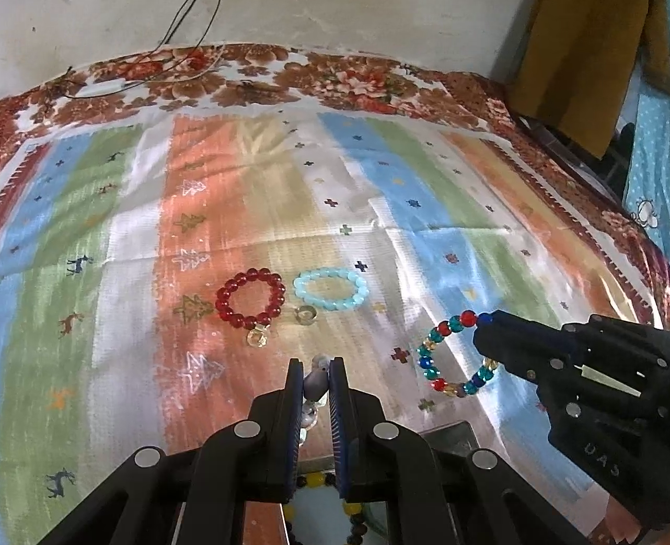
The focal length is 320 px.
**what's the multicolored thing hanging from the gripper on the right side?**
a beaded bracelet

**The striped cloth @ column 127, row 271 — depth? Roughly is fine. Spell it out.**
thirty centimetres

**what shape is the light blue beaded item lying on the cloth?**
It's a ring, slightly oval as seen from this angle.

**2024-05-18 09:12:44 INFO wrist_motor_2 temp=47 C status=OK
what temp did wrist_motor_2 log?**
47 C

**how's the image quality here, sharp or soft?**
a bit soft and grainy

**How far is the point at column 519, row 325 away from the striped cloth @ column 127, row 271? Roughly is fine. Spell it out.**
thirty-six centimetres

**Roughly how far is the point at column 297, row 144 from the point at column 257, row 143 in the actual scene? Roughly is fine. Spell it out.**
seven centimetres

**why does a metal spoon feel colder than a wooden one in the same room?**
Metal conducts heat away from your hand faster than wood does.

